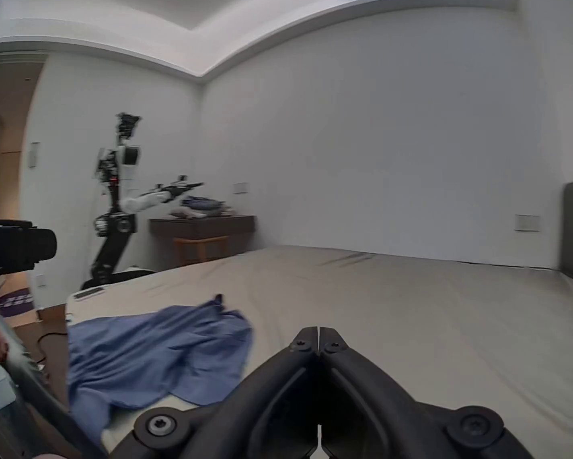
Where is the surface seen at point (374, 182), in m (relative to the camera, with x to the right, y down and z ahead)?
(0.550, -0.299, 1.339)

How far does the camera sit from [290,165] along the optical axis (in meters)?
1.70

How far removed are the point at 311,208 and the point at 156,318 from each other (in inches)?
50.41

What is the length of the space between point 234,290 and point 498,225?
1404mm

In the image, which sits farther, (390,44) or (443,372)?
(390,44)

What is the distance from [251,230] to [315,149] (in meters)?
0.86

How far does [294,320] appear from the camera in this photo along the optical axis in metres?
0.59

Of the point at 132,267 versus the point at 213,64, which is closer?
the point at 132,267

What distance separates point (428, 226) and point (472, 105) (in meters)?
0.82

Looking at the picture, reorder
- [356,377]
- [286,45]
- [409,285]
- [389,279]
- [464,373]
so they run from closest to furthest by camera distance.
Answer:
1. [356,377]
2. [464,373]
3. [409,285]
4. [389,279]
5. [286,45]

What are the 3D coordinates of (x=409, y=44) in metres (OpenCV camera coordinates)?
(0.782, -1.288, 1.066)

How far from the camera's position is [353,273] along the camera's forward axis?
1.00 m

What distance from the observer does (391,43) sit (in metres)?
1.13

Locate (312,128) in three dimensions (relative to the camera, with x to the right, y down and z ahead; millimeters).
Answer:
(176, -740, 1565)

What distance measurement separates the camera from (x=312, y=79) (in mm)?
1526

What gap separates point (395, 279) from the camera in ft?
2.86

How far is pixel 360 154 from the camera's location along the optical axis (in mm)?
1377

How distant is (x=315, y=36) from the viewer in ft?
4.82

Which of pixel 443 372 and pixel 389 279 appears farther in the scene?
pixel 389 279

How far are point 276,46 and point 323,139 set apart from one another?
115.6 cm

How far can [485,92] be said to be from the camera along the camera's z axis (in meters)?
0.84

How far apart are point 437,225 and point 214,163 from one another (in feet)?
6.83

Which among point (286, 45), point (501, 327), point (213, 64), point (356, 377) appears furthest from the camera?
point (213, 64)
